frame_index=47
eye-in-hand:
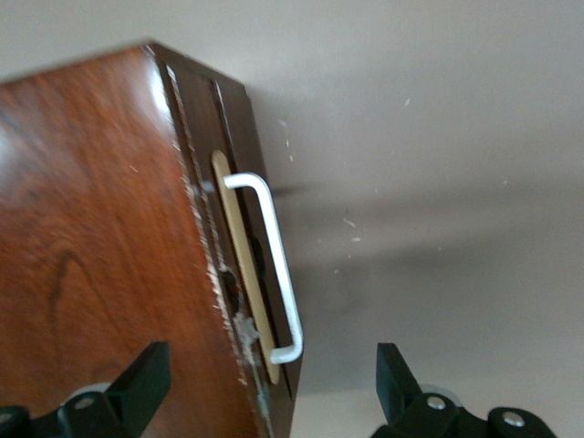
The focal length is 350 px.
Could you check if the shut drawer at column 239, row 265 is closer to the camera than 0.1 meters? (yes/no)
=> No.
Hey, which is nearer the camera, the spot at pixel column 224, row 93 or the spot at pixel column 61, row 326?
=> Going with the spot at pixel column 61, row 326.
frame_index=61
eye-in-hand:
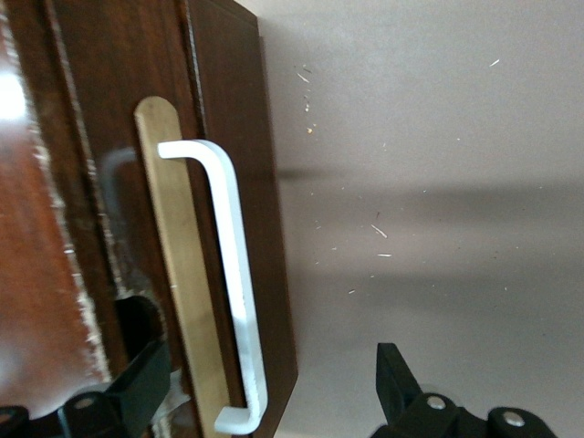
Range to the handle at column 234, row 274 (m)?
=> It's roughly 0.173 meters from the lens.
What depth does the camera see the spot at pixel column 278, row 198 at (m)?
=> 0.322 meters or so.
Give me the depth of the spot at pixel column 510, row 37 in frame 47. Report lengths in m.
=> It's roughly 0.361 meters from the lens.
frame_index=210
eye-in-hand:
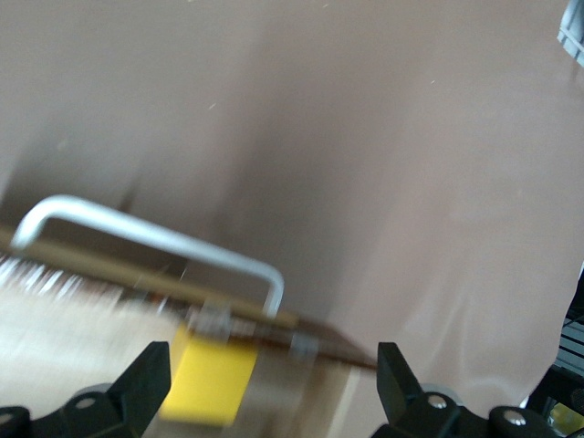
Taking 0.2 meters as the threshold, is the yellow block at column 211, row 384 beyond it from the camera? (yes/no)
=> Yes.
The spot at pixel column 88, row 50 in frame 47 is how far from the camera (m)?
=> Close to 0.411 meters.
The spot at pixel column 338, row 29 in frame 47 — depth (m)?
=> Estimated at 0.377 meters.
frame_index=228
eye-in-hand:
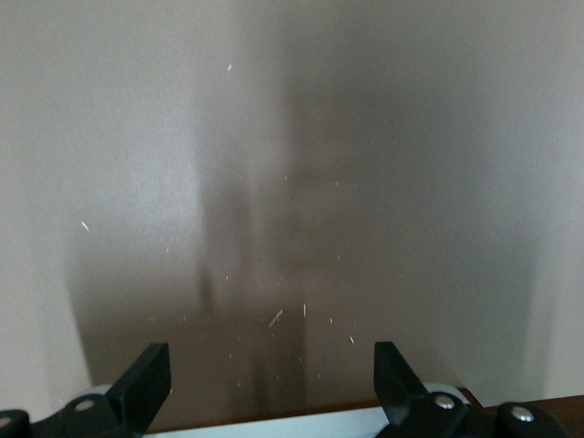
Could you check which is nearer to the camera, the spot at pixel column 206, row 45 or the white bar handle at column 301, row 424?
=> I'd say the spot at pixel column 206, row 45.
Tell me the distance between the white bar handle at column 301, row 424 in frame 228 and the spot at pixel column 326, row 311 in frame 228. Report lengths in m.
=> About 0.093 meters apart.
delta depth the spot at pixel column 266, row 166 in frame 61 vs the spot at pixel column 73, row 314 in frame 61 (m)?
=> Roughly 0.163 meters.
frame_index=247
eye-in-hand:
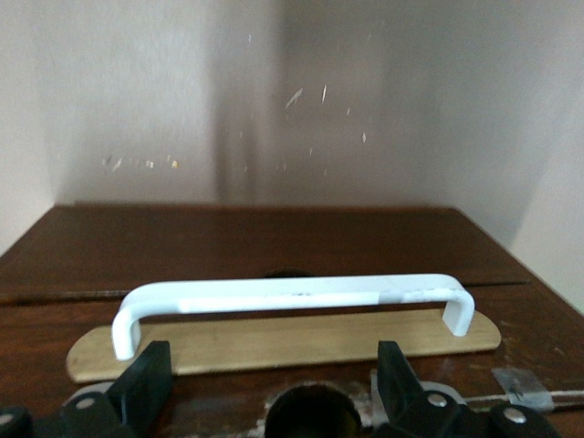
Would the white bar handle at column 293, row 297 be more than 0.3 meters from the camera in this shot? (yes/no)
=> No.
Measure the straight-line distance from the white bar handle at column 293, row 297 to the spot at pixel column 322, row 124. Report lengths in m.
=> Somewhere around 0.164 meters.
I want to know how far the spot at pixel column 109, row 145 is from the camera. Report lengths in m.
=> About 0.259 meters.
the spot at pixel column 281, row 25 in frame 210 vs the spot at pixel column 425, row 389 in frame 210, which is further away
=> The spot at pixel column 425, row 389 in frame 210 is deeper.
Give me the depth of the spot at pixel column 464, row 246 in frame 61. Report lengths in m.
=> The camera is 0.288 meters from the spot at pixel column 464, row 246 in frame 61.
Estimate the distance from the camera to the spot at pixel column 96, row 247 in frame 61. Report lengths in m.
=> It's roughly 0.134 meters from the lens.
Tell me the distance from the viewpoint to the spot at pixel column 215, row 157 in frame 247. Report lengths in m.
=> That's 0.275 meters.
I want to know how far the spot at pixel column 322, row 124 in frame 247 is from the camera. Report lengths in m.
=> Approximately 0.275 meters.
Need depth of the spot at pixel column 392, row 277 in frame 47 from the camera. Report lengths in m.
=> It's roughly 0.441 meters from the lens.
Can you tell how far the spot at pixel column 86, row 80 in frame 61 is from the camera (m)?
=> About 0.129 meters.
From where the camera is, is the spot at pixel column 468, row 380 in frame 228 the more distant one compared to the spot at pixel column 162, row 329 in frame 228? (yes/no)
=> Yes.
